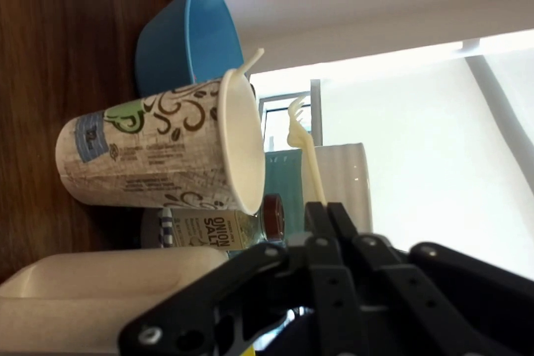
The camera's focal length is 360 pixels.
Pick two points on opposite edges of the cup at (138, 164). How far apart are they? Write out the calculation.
True size ≈ 13.3 cm
Edges: (63, 182), (262, 135)
Apparent size = √((262 − 63)² + (182 − 135)²) = 204 px
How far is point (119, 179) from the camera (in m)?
0.211
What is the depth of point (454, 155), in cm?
122.2
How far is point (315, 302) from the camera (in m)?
0.090
